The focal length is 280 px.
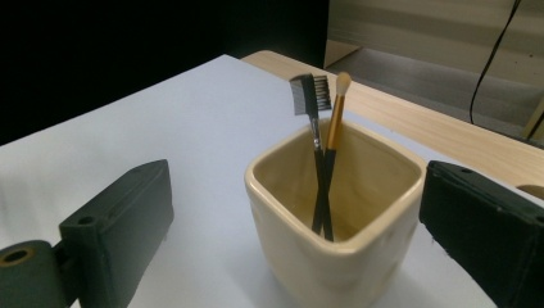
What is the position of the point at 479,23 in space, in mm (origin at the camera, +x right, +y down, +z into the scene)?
(810, -506, 1079)

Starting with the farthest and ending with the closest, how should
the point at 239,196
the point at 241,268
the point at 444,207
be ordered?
the point at 239,196, the point at 241,268, the point at 444,207

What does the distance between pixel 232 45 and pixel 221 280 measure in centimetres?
87.6

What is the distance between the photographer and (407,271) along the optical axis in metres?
0.215

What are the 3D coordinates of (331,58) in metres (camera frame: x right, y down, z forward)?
(0.401, -0.633, 1.856)

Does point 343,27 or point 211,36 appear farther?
point 343,27

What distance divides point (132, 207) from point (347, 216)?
191 millimetres

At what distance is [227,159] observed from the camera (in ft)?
1.109

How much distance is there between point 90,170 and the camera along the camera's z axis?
35.6cm

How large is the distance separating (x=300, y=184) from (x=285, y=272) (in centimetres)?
6.2

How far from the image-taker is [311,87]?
17.8 centimetres

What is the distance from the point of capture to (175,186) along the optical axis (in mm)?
315

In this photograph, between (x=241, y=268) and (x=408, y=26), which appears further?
(x=408, y=26)

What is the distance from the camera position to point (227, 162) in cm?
33.4

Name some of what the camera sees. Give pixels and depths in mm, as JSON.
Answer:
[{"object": "dark-handled brow comb-brush", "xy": [309, 102], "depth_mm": 180}, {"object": "golden handle", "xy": [338, 107], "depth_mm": 178}]

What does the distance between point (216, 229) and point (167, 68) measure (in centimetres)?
70.2

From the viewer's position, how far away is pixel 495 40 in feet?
3.500

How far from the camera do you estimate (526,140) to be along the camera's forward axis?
1.170 meters
